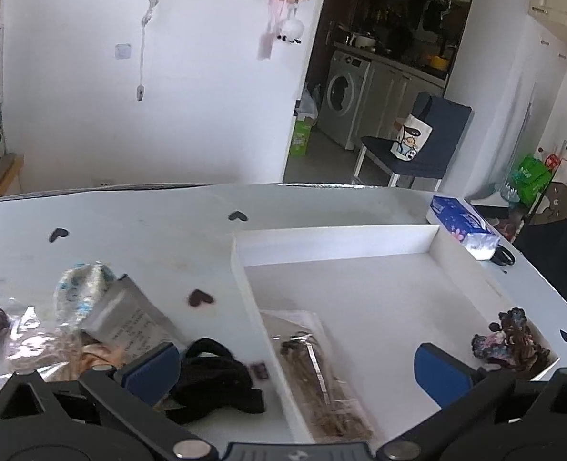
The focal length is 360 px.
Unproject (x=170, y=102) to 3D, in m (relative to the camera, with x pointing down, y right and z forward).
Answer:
(-0.478, -0.418, 1.213)

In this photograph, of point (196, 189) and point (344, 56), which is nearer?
point (196, 189)

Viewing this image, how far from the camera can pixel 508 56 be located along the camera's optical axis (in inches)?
56.86

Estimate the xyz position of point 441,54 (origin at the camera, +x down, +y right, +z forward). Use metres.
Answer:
(-1.269, 1.086, 2.106)

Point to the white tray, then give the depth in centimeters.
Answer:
(336, 240), 45.6 centimeters

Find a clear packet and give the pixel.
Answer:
(322, 385)

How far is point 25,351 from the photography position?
0.236 metres

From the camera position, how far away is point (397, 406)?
29.4cm

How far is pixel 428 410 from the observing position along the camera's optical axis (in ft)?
0.963

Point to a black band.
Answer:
(212, 375)

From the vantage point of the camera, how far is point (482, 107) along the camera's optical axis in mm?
1672

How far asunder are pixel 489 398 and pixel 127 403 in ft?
0.296

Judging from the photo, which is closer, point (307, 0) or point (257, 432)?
point (257, 432)

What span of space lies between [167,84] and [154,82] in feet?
0.165

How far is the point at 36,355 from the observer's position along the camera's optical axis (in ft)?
0.755

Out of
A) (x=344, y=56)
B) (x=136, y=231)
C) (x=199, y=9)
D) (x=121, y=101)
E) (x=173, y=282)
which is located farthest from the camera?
(x=344, y=56)

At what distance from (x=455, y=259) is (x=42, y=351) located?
0.523 metres

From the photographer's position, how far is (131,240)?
0.435m

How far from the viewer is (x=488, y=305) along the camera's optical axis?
42.2 cm

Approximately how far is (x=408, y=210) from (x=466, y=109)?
1425 mm

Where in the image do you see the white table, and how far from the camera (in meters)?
(146, 220), 0.475 meters
